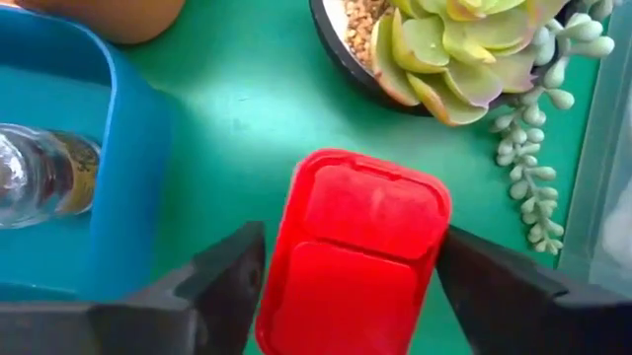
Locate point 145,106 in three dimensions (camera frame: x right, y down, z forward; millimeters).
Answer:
(-66, -28, 121)

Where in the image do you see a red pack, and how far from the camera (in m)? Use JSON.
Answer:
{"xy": [356, 257], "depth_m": 0.089}

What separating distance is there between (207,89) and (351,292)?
11.5 centimetres

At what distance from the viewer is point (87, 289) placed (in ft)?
0.347

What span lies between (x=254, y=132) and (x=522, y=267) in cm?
12.2

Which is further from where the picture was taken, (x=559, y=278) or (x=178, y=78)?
(x=178, y=78)

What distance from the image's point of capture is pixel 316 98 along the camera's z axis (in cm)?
15.7

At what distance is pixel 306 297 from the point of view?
88mm

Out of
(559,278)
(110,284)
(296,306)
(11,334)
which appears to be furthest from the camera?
(110,284)

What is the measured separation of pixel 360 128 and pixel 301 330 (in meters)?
0.101

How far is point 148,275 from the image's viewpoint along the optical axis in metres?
0.153

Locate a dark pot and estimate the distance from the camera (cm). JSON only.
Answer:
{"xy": [355, 73], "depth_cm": 10.8}

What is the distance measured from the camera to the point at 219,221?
0.515 ft

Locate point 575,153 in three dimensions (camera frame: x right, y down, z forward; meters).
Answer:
(0.136, -0.014, 0.170)

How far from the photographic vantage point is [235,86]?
153 mm

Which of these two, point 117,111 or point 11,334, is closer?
point 11,334

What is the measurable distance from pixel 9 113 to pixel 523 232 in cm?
25.8

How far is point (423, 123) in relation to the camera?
0.534 feet

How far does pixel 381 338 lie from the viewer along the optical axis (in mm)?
89
